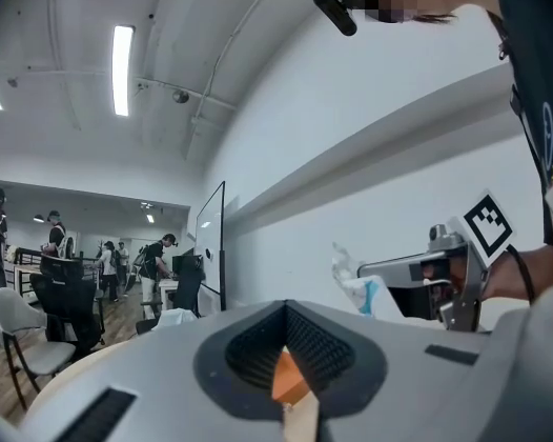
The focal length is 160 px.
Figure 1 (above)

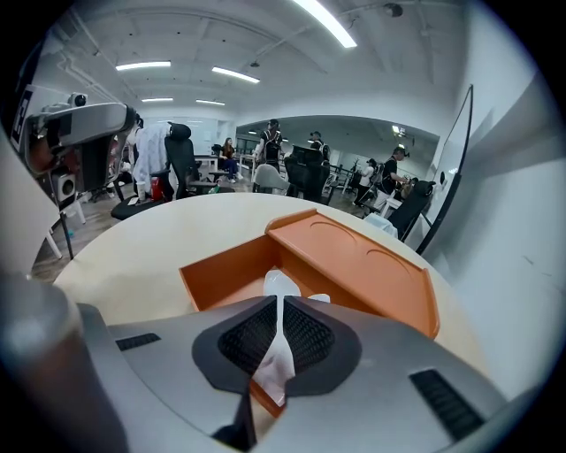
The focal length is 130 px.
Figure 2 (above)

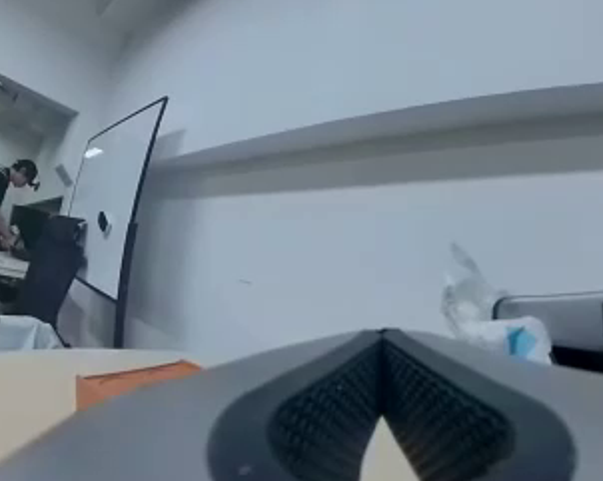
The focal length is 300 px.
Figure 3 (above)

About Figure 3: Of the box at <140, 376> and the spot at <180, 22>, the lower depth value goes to the box at <140, 376>.
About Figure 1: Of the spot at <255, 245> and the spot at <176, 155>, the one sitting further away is the spot at <176, 155>.
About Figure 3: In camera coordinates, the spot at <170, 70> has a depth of 5.6 ft.
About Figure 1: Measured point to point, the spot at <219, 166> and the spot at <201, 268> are 4.5 ft apart.
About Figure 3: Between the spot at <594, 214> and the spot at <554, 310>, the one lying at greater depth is the spot at <594, 214>.
